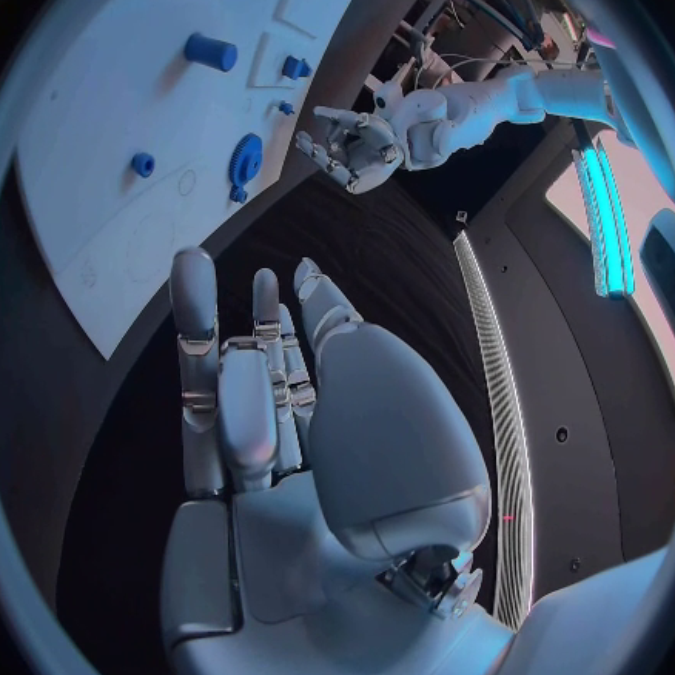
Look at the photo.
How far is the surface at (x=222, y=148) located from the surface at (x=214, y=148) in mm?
About 14 mm.

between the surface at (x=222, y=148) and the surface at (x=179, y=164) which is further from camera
The more distant is the surface at (x=222, y=148).

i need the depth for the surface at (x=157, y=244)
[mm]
The surface at (x=157, y=244) sits about 148 mm away.

